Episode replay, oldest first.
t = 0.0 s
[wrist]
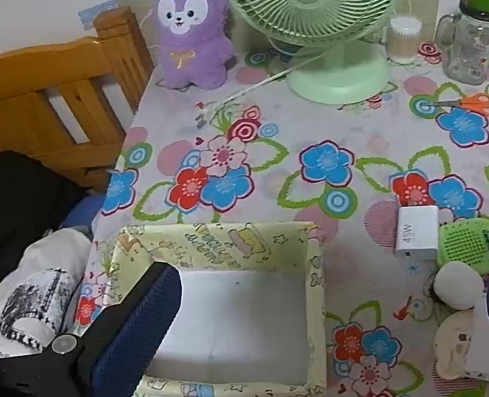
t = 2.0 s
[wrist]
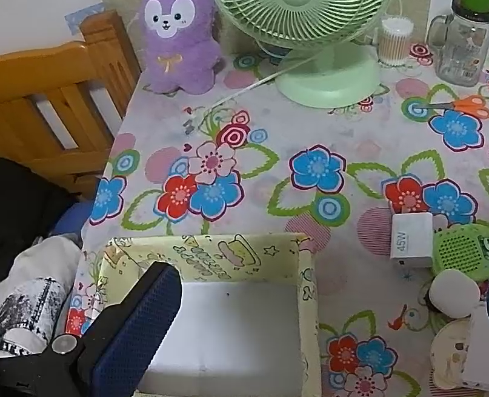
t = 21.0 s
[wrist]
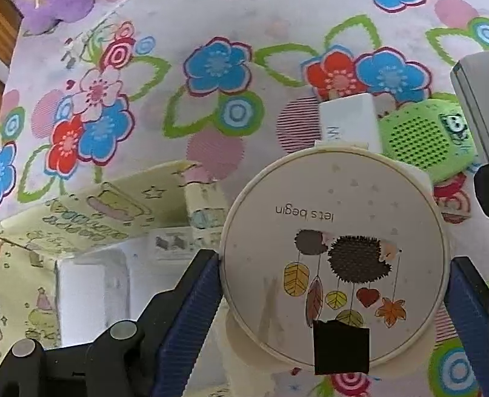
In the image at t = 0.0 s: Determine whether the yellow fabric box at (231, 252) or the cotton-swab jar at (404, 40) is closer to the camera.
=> Looks like the yellow fabric box.
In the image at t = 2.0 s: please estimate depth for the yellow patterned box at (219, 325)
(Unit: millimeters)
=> Roughly 381mm from the viewpoint.
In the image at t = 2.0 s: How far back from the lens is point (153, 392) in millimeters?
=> It's roughly 349mm from the lens.
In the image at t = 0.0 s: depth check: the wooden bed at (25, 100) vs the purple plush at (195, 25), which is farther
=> The wooden bed, by depth.
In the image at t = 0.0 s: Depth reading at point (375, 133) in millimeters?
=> 500mm or so.
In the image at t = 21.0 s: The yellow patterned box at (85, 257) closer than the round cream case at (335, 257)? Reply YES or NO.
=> NO
